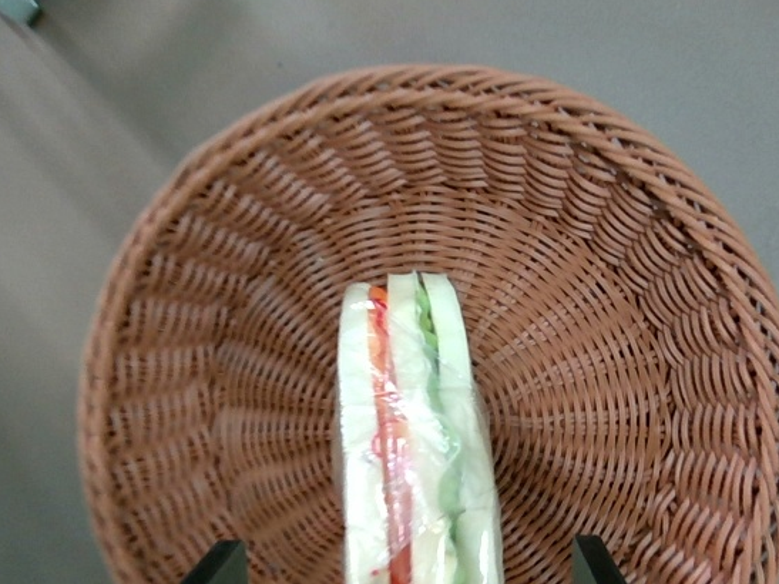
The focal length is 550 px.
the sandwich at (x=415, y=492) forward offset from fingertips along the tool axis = 1 cm
